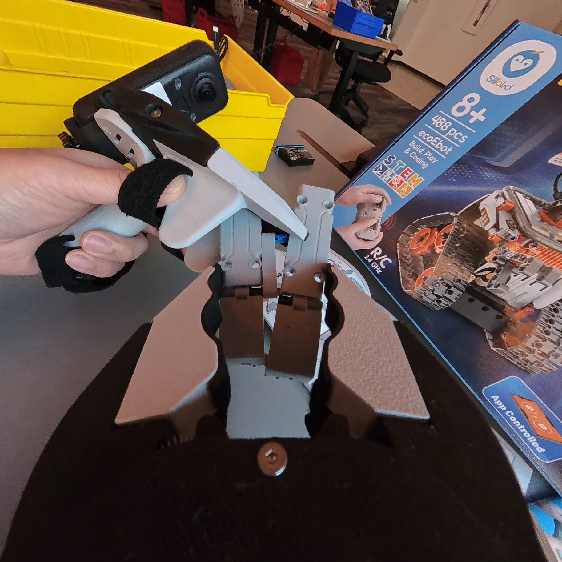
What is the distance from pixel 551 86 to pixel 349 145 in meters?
0.35

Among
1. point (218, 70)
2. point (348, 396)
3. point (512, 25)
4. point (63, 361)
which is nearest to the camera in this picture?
point (348, 396)

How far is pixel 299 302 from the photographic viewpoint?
0.13 m

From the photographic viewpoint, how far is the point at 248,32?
335.5 cm

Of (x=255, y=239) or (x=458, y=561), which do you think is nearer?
(x=458, y=561)

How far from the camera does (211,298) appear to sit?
0.337 feet

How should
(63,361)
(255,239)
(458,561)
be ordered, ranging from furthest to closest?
1. (63,361)
2. (255,239)
3. (458,561)

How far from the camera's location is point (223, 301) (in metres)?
0.13

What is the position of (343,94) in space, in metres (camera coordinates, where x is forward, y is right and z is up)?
(2.024, 0.498, 1.493)

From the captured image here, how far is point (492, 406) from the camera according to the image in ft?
0.61

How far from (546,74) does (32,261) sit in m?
0.39

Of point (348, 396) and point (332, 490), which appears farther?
point (348, 396)

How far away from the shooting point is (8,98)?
190 millimetres

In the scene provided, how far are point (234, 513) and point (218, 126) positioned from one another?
1.086ft

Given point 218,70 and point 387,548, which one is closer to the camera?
point 387,548

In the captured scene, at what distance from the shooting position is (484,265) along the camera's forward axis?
0.20 meters

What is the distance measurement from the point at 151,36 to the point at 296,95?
3056 mm

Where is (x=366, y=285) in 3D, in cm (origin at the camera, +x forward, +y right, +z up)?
(26.6, 9.1, -0.5)

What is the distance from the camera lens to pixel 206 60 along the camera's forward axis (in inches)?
7.19

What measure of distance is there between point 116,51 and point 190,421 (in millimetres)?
486

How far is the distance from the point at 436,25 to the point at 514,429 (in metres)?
6.78

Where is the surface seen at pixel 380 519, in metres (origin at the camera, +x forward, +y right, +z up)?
(0.042, 0.017, -0.041)

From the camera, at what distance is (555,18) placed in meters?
3.68
